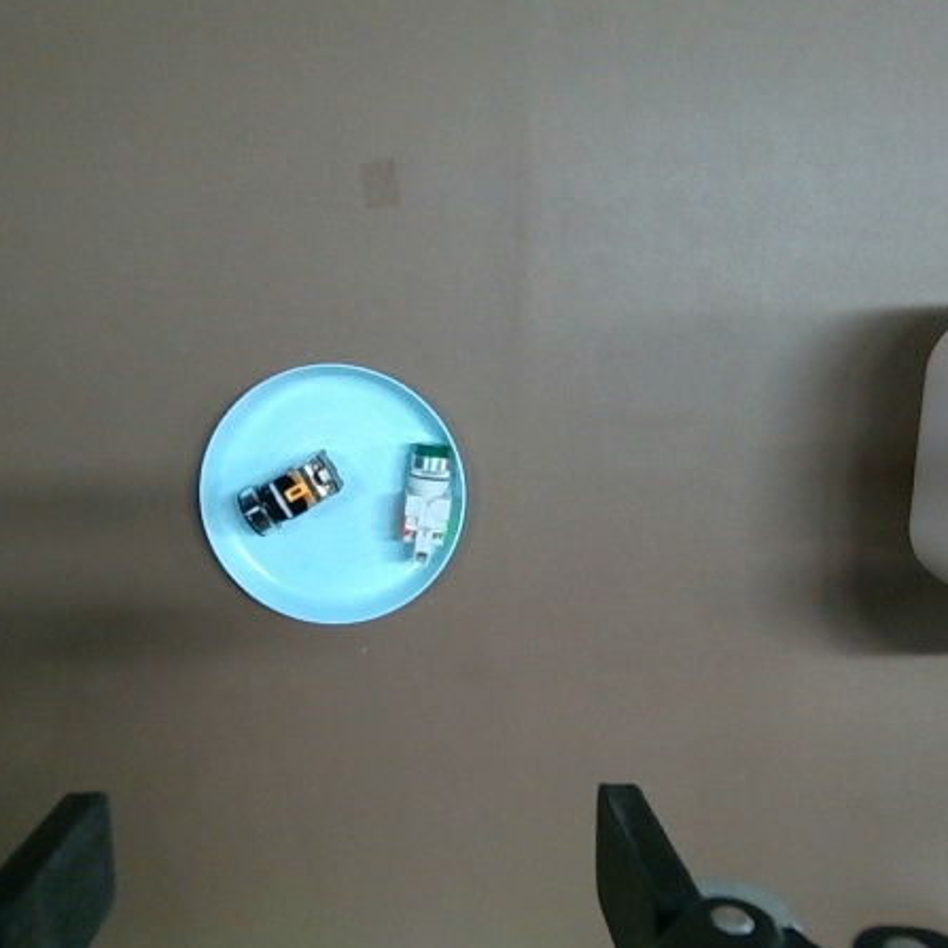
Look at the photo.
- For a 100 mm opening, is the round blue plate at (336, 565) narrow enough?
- No
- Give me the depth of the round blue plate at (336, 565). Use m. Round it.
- 0.60 m
